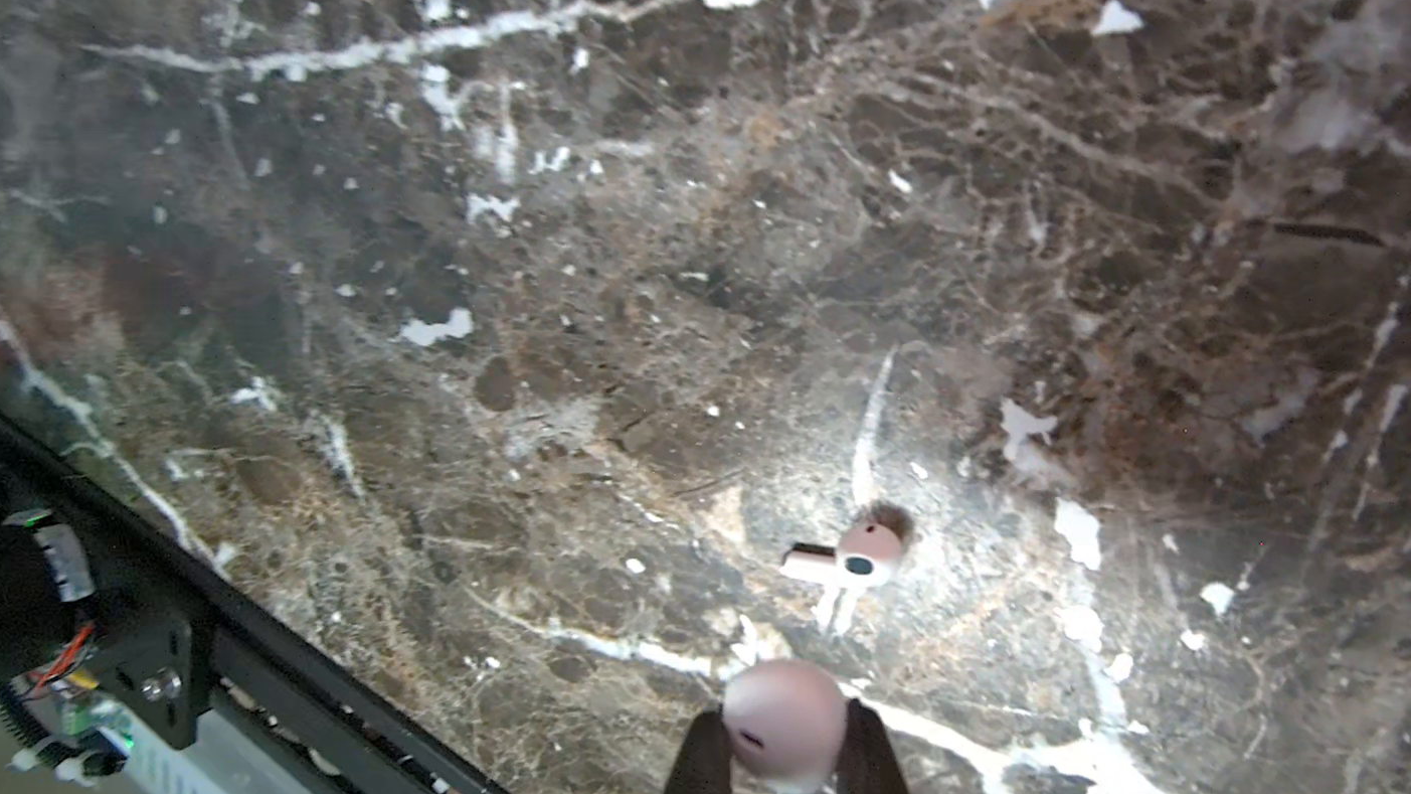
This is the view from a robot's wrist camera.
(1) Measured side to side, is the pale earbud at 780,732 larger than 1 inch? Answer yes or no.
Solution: no
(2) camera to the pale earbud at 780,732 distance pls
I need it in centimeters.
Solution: approx. 8.4 centimeters
